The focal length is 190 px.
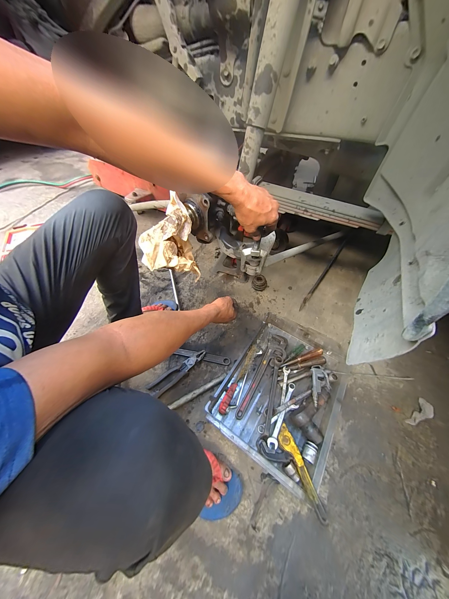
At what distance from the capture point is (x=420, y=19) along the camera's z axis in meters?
0.338

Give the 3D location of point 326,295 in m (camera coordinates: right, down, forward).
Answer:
(0.483, -0.018, 0.905)

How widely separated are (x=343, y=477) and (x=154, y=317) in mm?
645

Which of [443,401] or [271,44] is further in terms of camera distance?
[443,401]

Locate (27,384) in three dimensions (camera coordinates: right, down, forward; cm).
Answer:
(-17.2, 7.4, 16.8)

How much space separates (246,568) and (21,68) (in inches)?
34.00

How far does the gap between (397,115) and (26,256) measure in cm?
84.3

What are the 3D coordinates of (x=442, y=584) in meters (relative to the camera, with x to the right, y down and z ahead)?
(0.460, 0.602, 0.406)

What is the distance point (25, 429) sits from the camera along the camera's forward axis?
0.510 feet

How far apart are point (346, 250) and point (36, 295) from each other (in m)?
1.346

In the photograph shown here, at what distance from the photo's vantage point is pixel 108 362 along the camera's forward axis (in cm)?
23.1

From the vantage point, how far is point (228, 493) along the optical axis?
0.473m

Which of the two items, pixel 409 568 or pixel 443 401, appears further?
pixel 443 401

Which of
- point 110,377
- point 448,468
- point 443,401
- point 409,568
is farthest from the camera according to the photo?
point 443,401

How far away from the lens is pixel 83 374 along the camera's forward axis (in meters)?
0.202

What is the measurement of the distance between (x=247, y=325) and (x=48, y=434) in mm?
675

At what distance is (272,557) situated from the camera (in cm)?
42.3

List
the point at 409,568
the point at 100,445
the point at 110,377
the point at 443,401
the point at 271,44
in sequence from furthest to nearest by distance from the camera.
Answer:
1. the point at 443,401
2. the point at 409,568
3. the point at 271,44
4. the point at 110,377
5. the point at 100,445

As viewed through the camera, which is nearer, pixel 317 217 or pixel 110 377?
pixel 110 377

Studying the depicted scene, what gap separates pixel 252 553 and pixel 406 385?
664 mm

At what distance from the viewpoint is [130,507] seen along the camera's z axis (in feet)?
0.441

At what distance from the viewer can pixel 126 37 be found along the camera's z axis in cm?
53.0

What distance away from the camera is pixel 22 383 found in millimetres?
167
